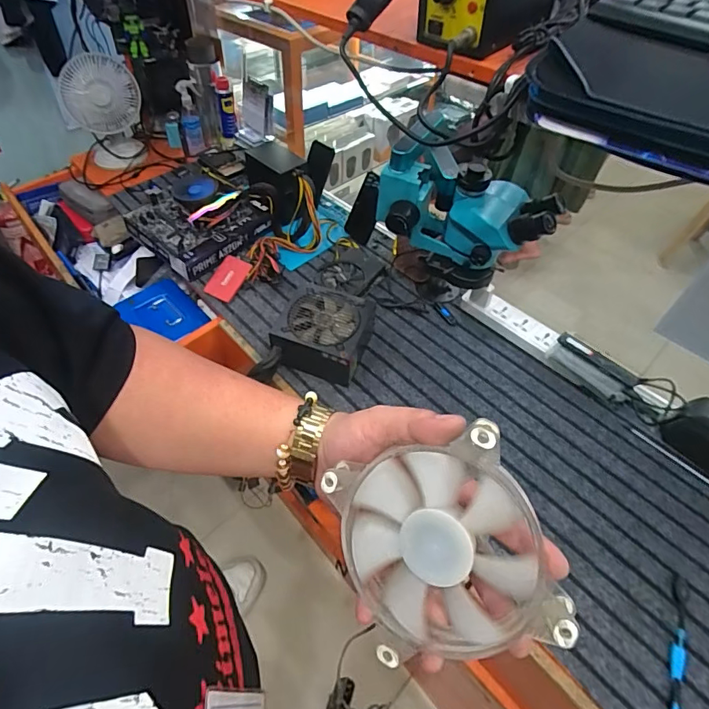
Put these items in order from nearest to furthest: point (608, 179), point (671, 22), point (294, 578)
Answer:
point (671, 22) → point (294, 578) → point (608, 179)

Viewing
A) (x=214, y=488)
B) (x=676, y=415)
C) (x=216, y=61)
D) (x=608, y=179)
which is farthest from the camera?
(x=608, y=179)

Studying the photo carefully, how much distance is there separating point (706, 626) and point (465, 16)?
80.7 cm

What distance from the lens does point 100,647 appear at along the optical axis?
0.248 meters

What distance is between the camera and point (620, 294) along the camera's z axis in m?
2.235

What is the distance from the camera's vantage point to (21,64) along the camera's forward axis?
1426 millimetres

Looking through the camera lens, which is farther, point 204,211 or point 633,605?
point 204,211

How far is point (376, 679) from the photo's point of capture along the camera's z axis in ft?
4.202

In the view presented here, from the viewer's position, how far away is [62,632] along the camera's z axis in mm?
227

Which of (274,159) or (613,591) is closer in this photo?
(613,591)

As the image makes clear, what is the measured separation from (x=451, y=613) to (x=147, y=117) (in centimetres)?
155.4

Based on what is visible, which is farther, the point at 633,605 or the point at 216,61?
the point at 216,61

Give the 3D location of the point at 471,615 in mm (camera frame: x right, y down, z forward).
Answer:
(71, 160, 323)

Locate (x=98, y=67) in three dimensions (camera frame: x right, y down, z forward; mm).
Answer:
(-743, -829, 1140)

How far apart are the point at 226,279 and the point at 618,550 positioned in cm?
81.1

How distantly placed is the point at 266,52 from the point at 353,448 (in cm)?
205.4

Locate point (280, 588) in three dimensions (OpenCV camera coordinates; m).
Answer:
(-0.215, 0.627, 1.353)

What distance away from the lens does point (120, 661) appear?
26.0 centimetres

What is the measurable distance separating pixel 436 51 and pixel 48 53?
5.372ft

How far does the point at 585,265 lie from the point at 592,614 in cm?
205.2

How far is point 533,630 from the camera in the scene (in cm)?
29.0

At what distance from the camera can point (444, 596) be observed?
333 mm

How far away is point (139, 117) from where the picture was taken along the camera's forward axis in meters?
1.354
